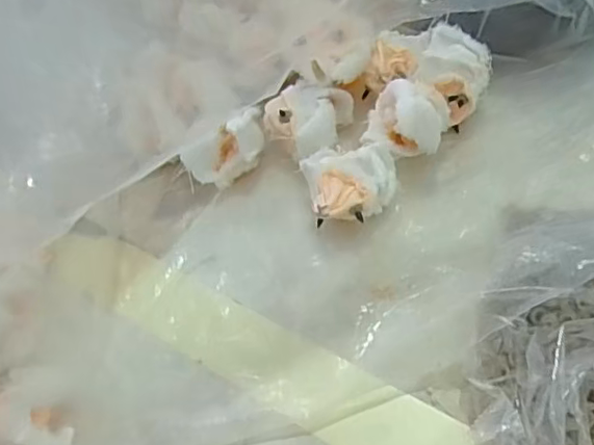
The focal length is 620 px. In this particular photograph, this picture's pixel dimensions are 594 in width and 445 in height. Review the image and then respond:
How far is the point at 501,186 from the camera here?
37.5cm

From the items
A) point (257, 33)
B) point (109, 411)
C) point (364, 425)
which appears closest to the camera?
point (364, 425)

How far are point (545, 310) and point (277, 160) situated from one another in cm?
21.1

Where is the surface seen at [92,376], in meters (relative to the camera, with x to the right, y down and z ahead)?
(-0.119, 0.090, 0.365)

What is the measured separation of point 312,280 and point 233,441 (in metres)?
0.102

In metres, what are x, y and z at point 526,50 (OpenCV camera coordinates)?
(0.159, -0.119, 0.419)

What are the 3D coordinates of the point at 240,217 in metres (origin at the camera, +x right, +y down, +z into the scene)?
(-0.038, -0.003, 0.420)

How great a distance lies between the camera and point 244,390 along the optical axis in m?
0.345

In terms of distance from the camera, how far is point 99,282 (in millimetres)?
409

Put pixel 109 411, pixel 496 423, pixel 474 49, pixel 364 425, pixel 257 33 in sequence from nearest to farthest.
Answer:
1. pixel 496 423
2. pixel 364 425
3. pixel 109 411
4. pixel 474 49
5. pixel 257 33

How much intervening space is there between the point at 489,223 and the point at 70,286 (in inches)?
10.60

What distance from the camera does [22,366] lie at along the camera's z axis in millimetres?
373

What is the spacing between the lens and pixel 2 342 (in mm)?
370

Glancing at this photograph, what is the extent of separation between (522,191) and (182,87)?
25.2 cm

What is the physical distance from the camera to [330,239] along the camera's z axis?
389 mm

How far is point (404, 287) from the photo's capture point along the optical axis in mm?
355

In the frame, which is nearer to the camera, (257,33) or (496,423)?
(496,423)

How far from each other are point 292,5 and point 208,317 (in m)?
0.249

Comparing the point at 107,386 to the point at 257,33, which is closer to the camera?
the point at 107,386

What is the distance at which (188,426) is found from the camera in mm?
341

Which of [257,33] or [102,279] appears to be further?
[257,33]

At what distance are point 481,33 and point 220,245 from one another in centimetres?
23.1

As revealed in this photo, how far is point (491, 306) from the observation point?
1.046 ft
